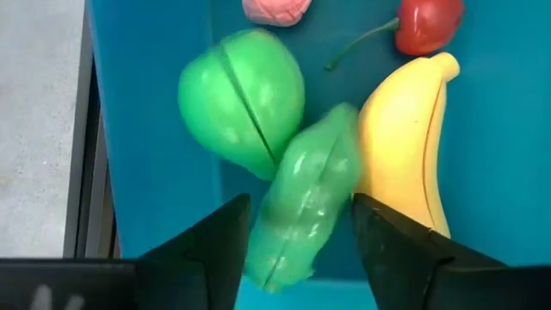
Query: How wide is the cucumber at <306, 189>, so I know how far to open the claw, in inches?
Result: 1.1 inches.
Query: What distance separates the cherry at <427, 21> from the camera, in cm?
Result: 10.4 centimeters.
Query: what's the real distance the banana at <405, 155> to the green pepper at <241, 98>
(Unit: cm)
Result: 6.0 centimeters.
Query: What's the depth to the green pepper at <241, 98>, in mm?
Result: 90 millimeters.
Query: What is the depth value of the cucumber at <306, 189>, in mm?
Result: 101 millimeters.
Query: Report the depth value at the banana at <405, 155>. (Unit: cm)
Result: 9.8 centimeters.
